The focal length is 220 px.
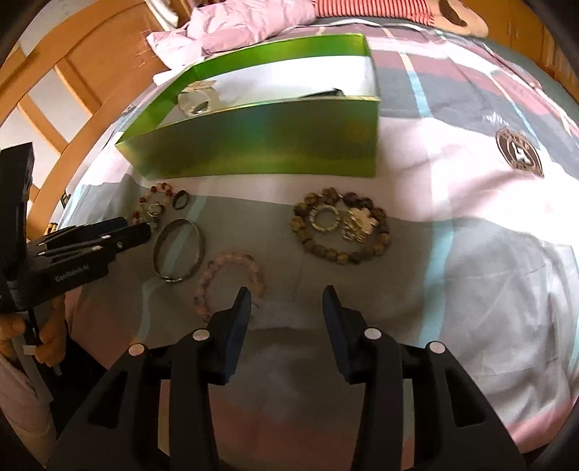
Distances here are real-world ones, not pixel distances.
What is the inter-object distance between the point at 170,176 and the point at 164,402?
0.228 m

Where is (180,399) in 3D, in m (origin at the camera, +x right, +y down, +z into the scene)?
(-0.030, 0.046, 0.045)

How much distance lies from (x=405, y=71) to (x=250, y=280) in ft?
1.200

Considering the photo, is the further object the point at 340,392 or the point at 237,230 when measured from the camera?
the point at 237,230

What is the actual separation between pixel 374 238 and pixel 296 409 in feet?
0.393

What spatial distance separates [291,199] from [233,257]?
63 millimetres

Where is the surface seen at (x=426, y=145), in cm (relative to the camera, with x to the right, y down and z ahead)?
(13.1, -8.4, 16.4)

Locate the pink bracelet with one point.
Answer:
(232, 279)

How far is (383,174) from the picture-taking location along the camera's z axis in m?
0.162

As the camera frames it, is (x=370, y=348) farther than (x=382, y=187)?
No

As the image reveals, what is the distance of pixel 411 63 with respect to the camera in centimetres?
24.9

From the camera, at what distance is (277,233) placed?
0.529ft

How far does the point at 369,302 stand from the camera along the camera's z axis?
0.404ft

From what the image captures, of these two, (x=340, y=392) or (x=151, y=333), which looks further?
(x=151, y=333)

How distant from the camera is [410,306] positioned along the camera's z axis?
11.4 centimetres

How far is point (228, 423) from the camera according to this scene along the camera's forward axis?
0.341ft

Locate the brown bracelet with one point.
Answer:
(339, 224)

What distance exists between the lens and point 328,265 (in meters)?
0.141

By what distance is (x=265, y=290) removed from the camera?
14.4 centimetres
